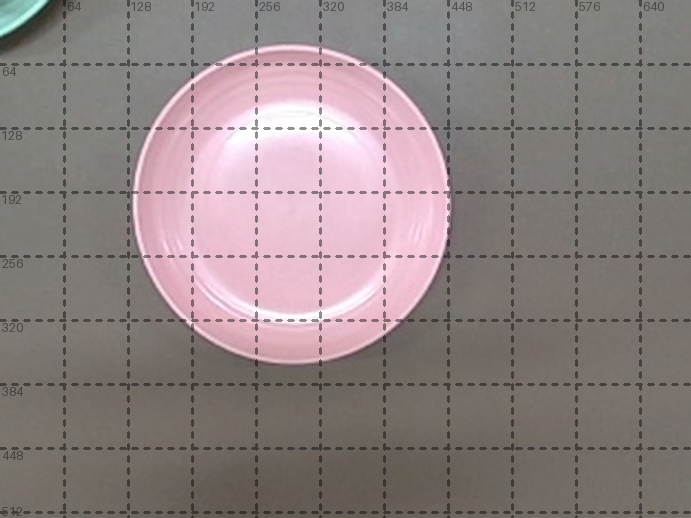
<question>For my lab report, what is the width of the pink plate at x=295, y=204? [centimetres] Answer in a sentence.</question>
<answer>I'd estimate 19.8 centimeters.</answer>
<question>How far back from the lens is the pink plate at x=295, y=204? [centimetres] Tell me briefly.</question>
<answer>55.5 centimeters.</answer>
